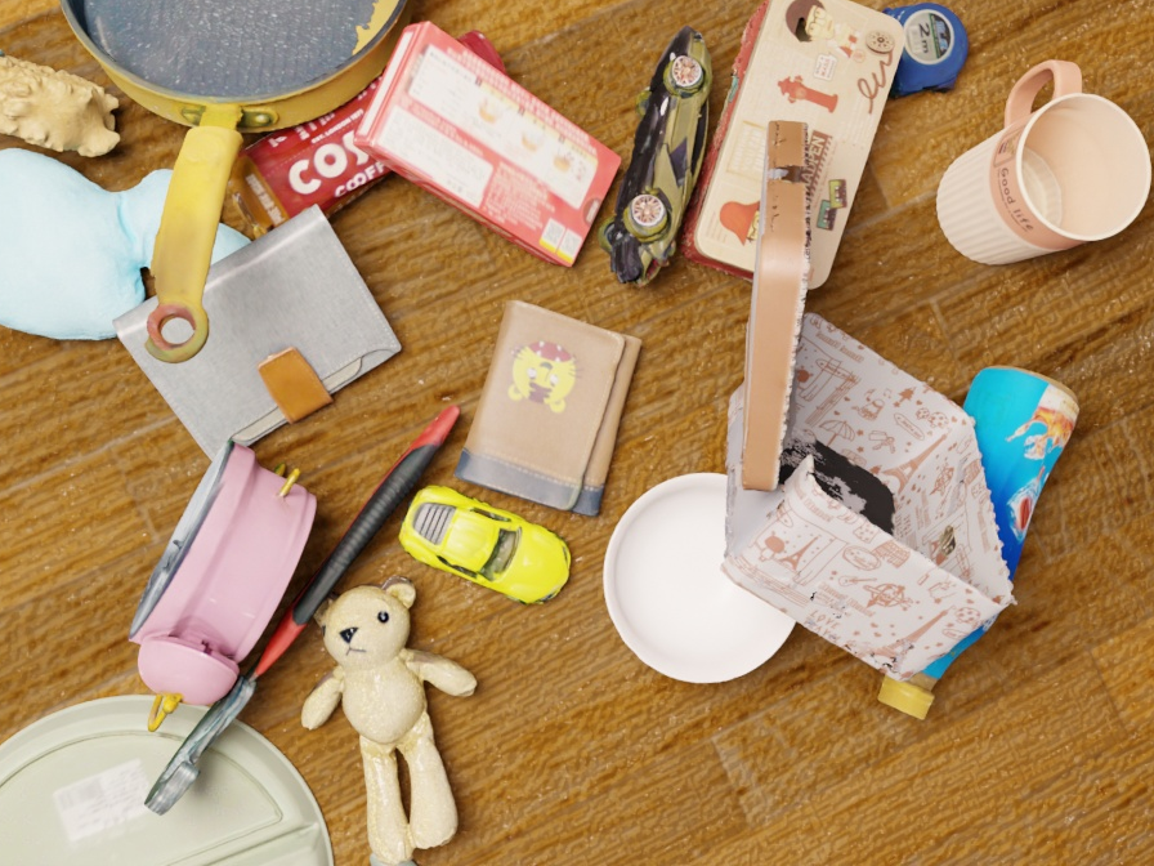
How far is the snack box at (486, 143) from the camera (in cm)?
67.8
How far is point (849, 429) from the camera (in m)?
0.561
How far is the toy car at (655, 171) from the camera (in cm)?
70.6
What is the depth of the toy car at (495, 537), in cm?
70.1
